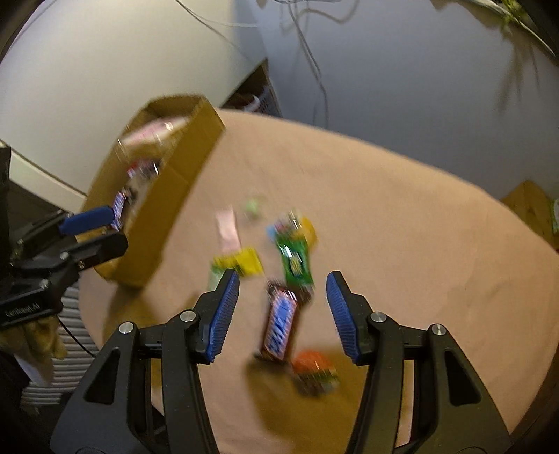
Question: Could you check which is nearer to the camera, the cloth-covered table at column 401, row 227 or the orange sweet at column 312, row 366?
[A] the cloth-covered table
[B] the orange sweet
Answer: [B] the orange sweet

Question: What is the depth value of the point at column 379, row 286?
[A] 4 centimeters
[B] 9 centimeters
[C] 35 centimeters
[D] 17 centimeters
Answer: [D] 17 centimeters

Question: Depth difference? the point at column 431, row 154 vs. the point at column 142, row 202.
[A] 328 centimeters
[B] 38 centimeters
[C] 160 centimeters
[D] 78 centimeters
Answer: [B] 38 centimeters

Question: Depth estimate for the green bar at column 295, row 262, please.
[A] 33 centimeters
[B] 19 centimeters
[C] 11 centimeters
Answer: [B] 19 centimeters

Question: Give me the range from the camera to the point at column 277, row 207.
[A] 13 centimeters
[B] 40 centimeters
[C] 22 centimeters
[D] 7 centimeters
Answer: [C] 22 centimeters

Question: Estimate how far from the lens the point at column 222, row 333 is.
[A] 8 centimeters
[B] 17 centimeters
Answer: [A] 8 centimeters

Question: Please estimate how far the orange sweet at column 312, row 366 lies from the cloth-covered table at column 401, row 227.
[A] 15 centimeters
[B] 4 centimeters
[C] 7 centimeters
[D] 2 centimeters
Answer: [A] 15 centimeters

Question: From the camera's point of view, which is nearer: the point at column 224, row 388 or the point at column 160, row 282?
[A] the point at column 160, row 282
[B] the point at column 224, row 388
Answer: [B] the point at column 224, row 388

